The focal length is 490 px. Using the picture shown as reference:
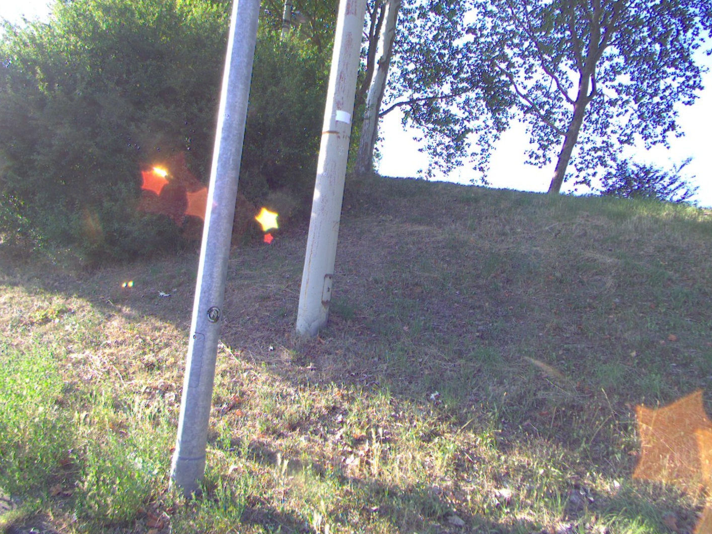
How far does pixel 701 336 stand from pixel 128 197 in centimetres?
859

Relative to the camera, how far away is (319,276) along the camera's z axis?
5.60 m

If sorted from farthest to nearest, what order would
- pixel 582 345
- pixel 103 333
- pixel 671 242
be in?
pixel 671 242, pixel 103 333, pixel 582 345

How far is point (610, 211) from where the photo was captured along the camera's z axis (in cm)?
1021

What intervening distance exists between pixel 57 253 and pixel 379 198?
23.3 ft

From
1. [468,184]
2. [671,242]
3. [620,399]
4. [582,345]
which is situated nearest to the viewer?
[620,399]

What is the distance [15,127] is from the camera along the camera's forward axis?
8.45m

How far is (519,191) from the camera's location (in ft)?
40.7

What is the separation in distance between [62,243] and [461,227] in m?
7.40

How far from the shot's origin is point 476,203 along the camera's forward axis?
1152cm

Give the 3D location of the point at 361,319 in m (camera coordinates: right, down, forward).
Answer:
(0.07, 0.62, 6.03)

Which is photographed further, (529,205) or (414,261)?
(529,205)

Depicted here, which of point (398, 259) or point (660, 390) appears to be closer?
point (660, 390)

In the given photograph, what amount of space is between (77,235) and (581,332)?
7671mm

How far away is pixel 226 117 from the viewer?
110 inches

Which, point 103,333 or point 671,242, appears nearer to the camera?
point 103,333

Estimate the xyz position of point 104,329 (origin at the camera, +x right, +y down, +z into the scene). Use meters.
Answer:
(-3.22, 0.77, 6.22)

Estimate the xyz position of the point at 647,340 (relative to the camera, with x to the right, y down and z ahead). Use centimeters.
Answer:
(318, 78, 550)

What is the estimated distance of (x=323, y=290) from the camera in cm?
561

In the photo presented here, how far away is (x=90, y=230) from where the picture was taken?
8.27 m

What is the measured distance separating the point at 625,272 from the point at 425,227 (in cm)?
385

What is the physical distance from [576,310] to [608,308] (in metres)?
0.43

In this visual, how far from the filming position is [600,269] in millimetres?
7697
